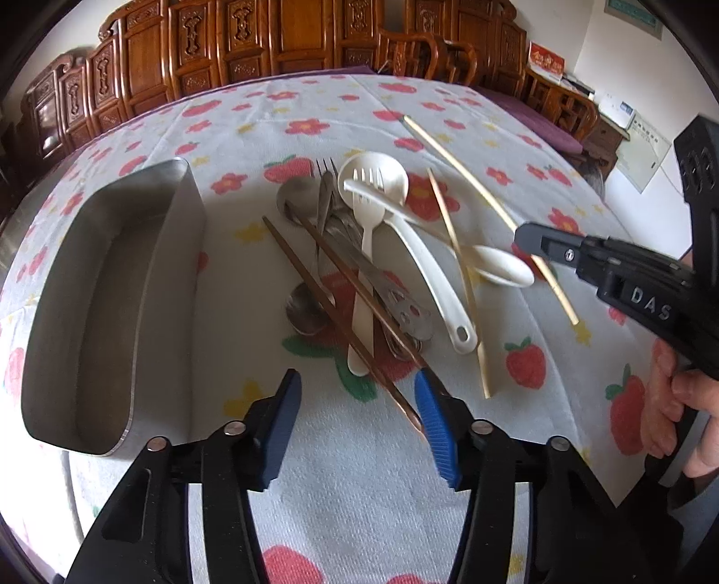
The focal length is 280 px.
[INFO] farther target (point (x=379, y=305), point (x=359, y=427)): point (x=379, y=305)
[INFO] point (x=354, y=497) camera depth: 11.4 centimeters
[INFO] point (x=283, y=351) observed depth: 15.0 centimeters
[INFO] depth reading for point (x=517, y=140): 34.7 centimeters
[INFO] which nearer point (x=461, y=267) or point (x=555, y=130): point (x=461, y=267)
